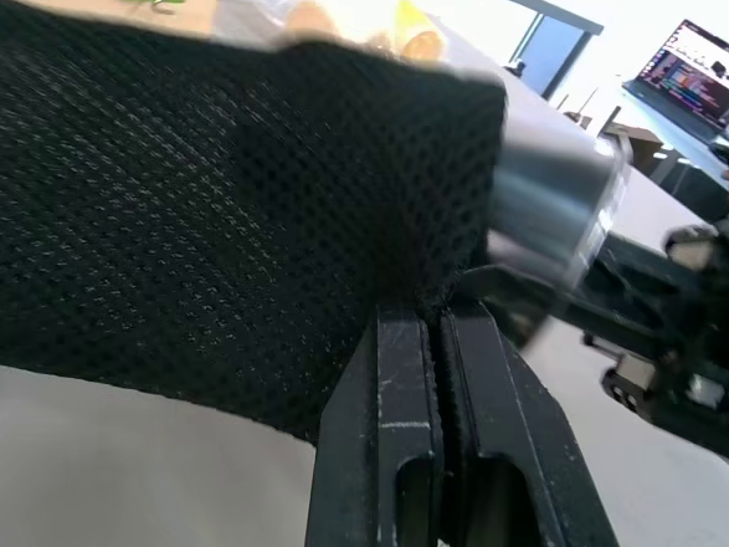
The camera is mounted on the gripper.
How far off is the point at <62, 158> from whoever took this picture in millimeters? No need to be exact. 109 mm
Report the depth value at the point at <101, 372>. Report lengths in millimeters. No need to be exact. 104 mm
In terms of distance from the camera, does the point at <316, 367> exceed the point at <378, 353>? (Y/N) Y
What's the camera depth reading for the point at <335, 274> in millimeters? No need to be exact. 104 mm
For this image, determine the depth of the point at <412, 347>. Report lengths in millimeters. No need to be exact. 72 mm
